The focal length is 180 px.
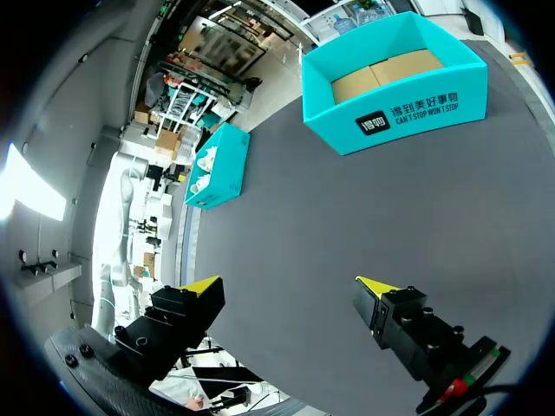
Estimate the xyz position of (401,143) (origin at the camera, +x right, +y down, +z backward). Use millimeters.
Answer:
(226, -142, -300)

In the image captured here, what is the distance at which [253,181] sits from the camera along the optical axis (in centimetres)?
64.5

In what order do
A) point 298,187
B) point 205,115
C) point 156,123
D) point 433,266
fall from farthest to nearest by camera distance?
point 156,123, point 205,115, point 298,187, point 433,266

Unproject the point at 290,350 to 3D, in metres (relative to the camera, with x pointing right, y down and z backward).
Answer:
(0.004, 0.354, -0.373)

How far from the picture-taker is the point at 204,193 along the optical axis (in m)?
0.683

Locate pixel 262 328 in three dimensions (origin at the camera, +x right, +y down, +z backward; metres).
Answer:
(-0.081, 0.344, -0.460)

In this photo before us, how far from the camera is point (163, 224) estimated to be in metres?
1.794

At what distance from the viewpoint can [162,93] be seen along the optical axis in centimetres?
221.8

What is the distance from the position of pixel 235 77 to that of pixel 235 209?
3.518 meters

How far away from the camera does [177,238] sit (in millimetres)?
1440

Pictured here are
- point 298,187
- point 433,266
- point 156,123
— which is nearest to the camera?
point 433,266

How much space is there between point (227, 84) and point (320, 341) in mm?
3735

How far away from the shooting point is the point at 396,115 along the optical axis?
24.5 cm

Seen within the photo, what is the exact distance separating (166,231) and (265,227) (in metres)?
1.932

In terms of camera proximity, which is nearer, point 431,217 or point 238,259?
point 431,217

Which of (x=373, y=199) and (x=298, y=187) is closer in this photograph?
(x=373, y=199)

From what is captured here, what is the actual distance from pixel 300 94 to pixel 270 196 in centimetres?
198.4

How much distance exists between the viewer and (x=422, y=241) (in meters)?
0.245

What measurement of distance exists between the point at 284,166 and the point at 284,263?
280mm

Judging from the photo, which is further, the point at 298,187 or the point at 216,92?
the point at 216,92

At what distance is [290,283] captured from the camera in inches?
16.82

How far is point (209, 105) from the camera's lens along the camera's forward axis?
309.9 cm

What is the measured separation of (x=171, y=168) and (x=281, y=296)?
13.941ft
